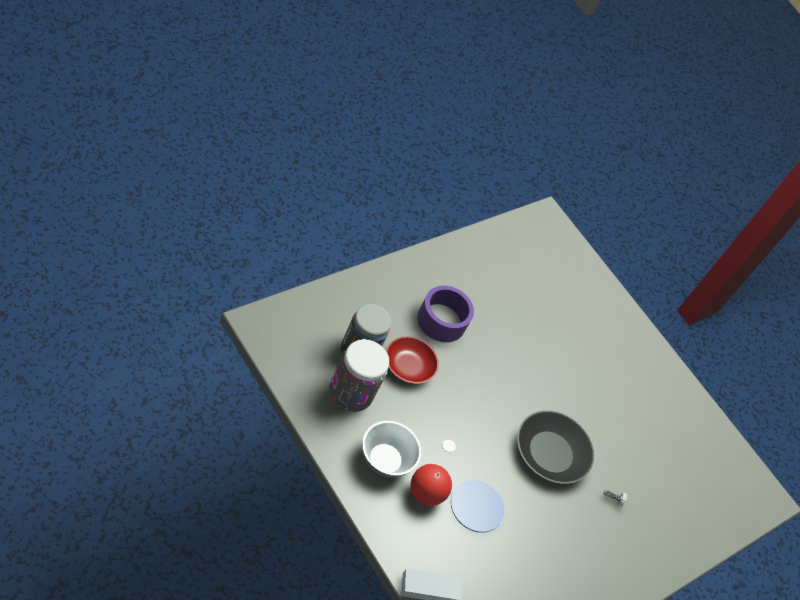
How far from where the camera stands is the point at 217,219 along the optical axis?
320.9cm

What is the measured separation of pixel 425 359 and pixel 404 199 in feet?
4.66

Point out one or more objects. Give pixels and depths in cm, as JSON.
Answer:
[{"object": "plate", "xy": [555, 447], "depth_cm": 206.4}]

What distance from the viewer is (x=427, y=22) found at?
3960 mm

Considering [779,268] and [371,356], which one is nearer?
[371,356]

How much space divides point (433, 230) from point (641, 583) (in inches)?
64.40

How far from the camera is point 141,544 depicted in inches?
102.80

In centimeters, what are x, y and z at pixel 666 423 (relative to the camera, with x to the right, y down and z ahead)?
(49.6, 23.0, 217.3)

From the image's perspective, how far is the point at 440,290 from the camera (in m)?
2.14

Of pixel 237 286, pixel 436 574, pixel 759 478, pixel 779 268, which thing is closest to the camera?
pixel 436 574

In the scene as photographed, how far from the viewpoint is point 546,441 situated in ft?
6.78

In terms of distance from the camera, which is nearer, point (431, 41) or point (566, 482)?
point (566, 482)

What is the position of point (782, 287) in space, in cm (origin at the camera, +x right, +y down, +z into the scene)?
(121.1, -4.0, 369.8)

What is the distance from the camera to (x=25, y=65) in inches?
131.30

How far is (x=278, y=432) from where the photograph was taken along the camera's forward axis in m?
2.88

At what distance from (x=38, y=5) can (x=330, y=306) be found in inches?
74.75

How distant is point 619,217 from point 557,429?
171.2 centimetres

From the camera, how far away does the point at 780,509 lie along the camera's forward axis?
83.93 inches
